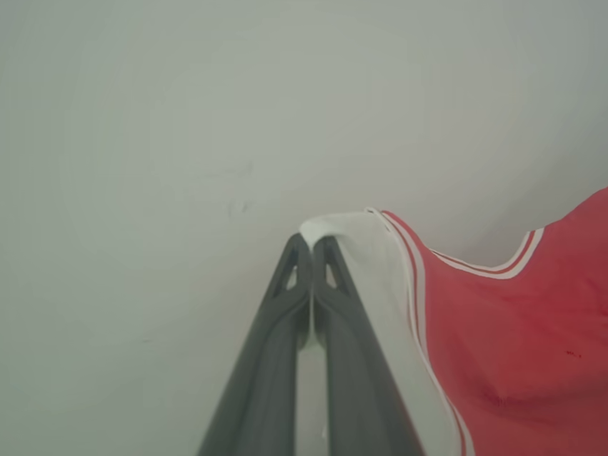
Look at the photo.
Operator: Find the depth of point column 315, row 134.
a. 128 mm
b. 28 mm
c. 277 mm
d. 60 mm
Robot: c.
Operator: How far does point column 88, row 137 sit from point column 508, row 24?
a. 1192 mm
b. 784 mm
c. 516 mm
d. 339 mm
Robot: d.
Operator: please estimate depth for point column 157, row 410
a. 2402 mm
b. 1285 mm
c. 688 mm
d. 368 mm
Robot: d.
Operator: From this vantage point, how far off is point column 483, row 139?
a. 304 mm
b. 1132 mm
c. 587 mm
Robot: a.
Operator: dist point column 157, row 410 to point column 100, row 51?
a. 335 mm
b. 71 mm
c. 155 mm
Robot: a.
Operator: What's the z-distance of point column 197, row 147 from the camera?
a. 903 mm
b. 490 mm
c. 265 mm
Robot: c.
